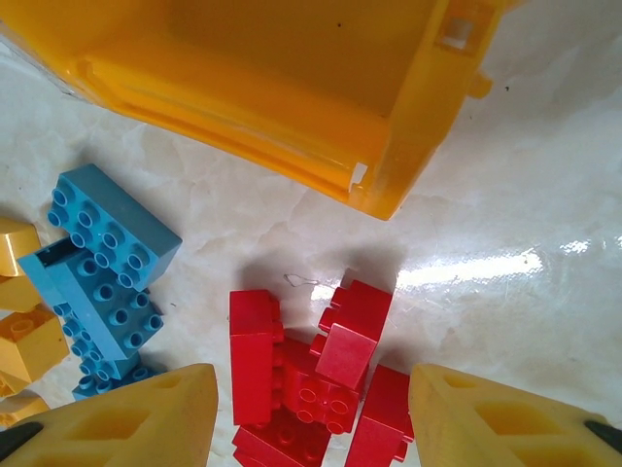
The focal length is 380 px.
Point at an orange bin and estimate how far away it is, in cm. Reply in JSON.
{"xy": [337, 94], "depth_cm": 14.0}
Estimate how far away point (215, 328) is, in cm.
22.3
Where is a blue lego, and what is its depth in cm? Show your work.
Pixel: (104, 221)
Edges: (57, 181), (162, 272)
Span in the image = sqrt((162 - 57)^2 + (272 - 181)^2) = 139 px
Physical span ≈ 6.7 cm
Depth = focal length * physical span / span in the image = 380 * 6.7 / 139 = 18.3 cm
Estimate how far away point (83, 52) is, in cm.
11.8
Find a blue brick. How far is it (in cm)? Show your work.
Pixel: (120, 316)
Edges: (59, 261), (143, 344)
Span in the image = sqrt((143 - 59)^2 + (344 - 261)^2) = 118 px
Physical span ≈ 6.3 cm
Depth = focal length * physical span / span in the image = 380 * 6.3 / 118 = 20.3 cm
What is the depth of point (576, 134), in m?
0.121
